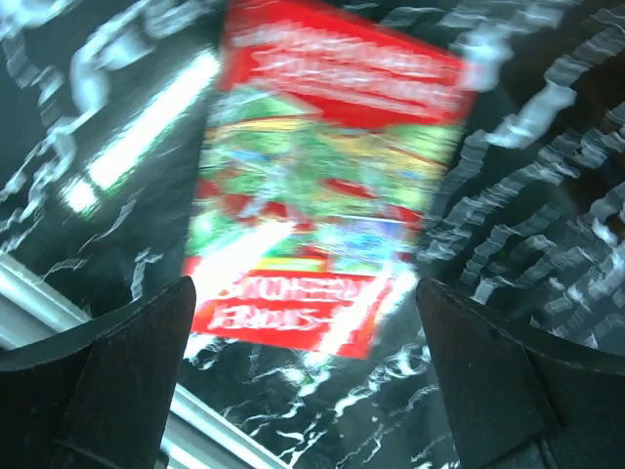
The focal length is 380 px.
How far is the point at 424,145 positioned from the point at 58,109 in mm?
207

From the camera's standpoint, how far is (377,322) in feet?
0.849

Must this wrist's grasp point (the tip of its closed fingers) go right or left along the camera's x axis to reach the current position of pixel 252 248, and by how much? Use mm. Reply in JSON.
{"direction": "left", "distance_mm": 35}

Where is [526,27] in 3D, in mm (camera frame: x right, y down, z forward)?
(126, -125, 223)

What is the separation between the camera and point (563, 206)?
0.264 metres

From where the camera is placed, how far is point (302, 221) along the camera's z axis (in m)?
0.228

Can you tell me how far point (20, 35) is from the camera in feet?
0.642

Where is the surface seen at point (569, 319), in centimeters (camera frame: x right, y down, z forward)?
(20.2, 6.5, 29.7)

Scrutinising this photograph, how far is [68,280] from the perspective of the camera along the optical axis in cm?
24.1

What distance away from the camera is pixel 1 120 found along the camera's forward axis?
0.207 meters

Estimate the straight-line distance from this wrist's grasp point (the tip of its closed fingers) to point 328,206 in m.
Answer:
0.087

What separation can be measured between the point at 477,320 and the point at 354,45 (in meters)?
0.160

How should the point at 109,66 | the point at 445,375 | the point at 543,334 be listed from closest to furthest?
the point at 543,334 < the point at 445,375 < the point at 109,66

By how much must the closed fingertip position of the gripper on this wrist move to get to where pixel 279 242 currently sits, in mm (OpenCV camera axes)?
(-19, -16, 81)

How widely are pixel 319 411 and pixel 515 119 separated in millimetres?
252

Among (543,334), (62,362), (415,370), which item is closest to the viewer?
(62,362)

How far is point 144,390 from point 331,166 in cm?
15.3

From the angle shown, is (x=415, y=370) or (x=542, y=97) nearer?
(x=542, y=97)

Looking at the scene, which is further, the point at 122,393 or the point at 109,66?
the point at 109,66

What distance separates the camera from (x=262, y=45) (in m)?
0.194

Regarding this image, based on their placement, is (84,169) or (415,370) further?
(415,370)

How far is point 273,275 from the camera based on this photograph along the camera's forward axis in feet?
0.776

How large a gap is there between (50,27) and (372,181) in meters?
0.190

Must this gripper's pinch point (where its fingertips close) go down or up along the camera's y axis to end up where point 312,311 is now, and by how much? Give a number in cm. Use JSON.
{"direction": "down", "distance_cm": 2.8}

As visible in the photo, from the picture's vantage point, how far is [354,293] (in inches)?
9.79

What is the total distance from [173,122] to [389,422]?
0.275 meters

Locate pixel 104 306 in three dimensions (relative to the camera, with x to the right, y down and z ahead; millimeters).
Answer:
(-138, 45, 249)
